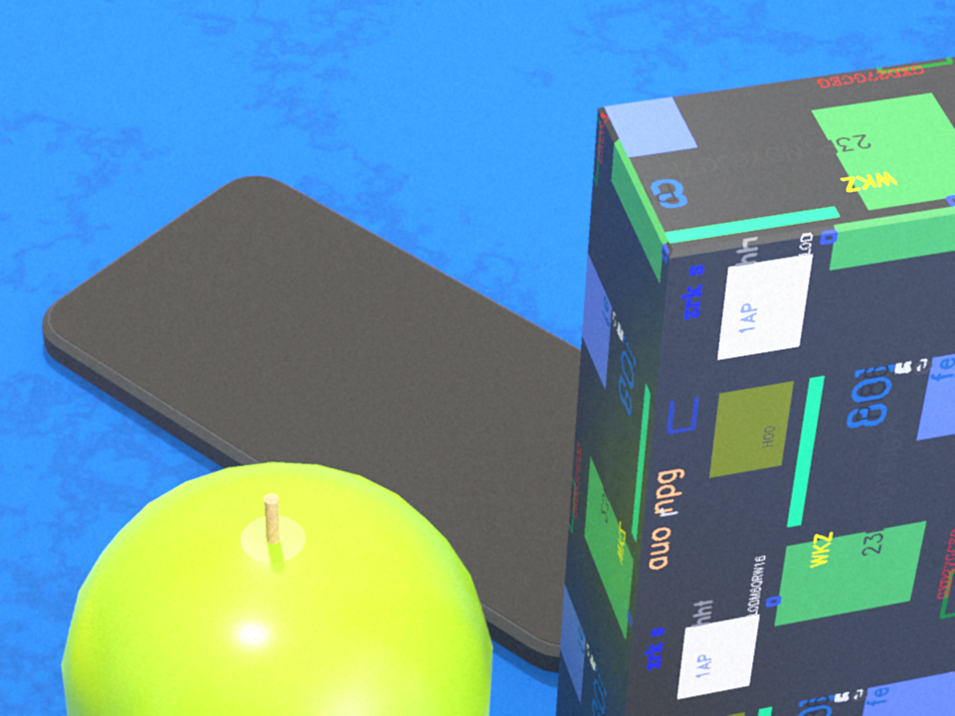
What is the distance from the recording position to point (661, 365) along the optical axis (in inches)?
15.61

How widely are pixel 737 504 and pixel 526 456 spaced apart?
14.4 cm

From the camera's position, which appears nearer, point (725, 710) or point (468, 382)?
point (725, 710)

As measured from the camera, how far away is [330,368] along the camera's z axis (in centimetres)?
58.3

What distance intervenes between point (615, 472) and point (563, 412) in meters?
0.142

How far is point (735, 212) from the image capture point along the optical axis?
1.274 feet

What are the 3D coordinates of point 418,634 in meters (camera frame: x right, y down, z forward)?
(-0.010, 0.049, 0.454)

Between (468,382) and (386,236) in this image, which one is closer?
(468,382)

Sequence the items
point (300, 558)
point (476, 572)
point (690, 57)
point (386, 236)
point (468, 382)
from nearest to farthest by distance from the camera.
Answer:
1. point (300, 558)
2. point (476, 572)
3. point (468, 382)
4. point (386, 236)
5. point (690, 57)

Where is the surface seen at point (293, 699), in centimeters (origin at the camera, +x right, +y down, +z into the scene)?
(-3.1, 5.8, 44.3)

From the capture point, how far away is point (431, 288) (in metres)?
0.603

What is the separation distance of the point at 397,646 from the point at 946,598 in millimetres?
97

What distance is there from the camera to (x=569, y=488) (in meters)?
0.557

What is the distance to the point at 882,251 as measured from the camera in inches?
15.43

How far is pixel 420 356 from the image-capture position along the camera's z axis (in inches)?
23.09

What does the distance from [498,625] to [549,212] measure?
14.1 cm

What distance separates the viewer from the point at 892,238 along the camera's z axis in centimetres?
39.1

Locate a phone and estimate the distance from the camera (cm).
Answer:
(346,380), 58.0 cm
